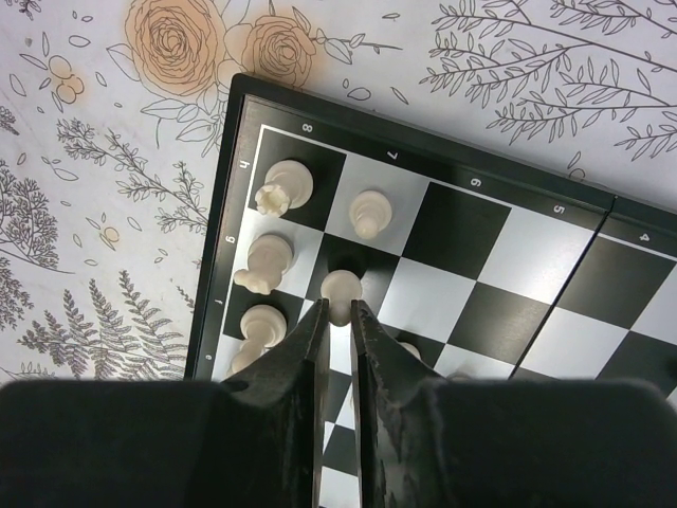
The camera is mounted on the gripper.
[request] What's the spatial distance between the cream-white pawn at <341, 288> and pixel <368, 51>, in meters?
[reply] Approx. 0.088 meters
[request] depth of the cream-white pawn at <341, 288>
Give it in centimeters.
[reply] Approx. 15.8 centimeters
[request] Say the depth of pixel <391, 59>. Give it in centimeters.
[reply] Approx. 15.0 centimeters
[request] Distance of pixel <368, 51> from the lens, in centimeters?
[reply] Approx. 15.0 centimeters
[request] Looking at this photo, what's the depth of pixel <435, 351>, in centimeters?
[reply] Approx. 17.9 centimeters
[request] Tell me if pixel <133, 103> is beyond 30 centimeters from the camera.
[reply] No
